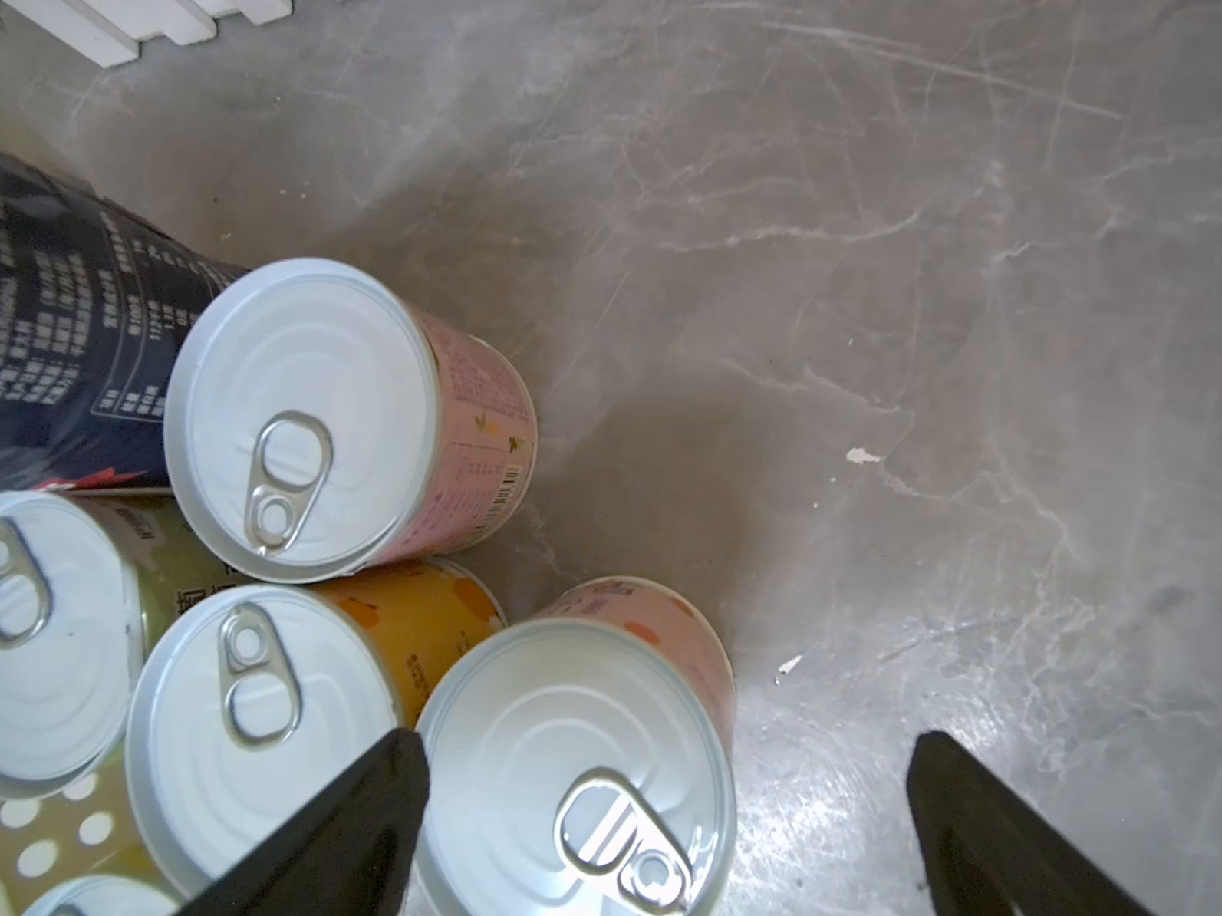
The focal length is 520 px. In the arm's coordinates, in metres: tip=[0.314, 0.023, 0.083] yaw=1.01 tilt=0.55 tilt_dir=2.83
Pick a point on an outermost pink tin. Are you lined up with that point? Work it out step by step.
Outermost pink tin: at (575, 718)
Going straight down, the gripper lands at: (673, 718)
Offset right in the image ~ -0.022 m
Offset up in the image ~ -0.001 m
Image right, in the arm's axes = (cos(yaw), sin(yaw)) = (cos(1.01), sin(1.01)) = (0.532, 0.847)
Image up, in the arm's axes = (-sin(yaw), cos(yaw)) = (-0.847, 0.532)
Move = offset right * image right + offset up * image up = -0.022 * (0.532, 0.847) + (-0.001) * (-0.847, 0.532) = (-0.011, -0.019) m
Goal = tip + move = (0.314, 0.023) + (-0.011, -0.019) = (0.303, 0.004) m
Length of the move = sqrt((-0.011)**2 + (-0.019)**2) = 0.022 m
Lined up (within 0.02 m)? 0.022 >= 0.02, so no
